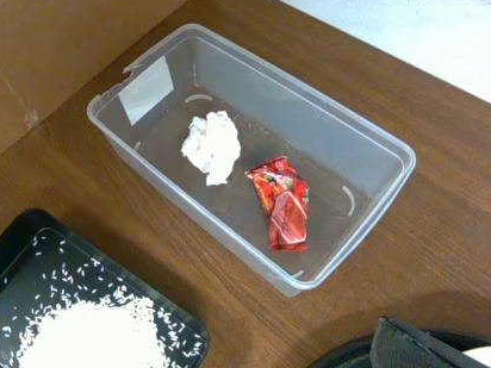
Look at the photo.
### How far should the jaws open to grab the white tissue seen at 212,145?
My estimate is 0.070 m.

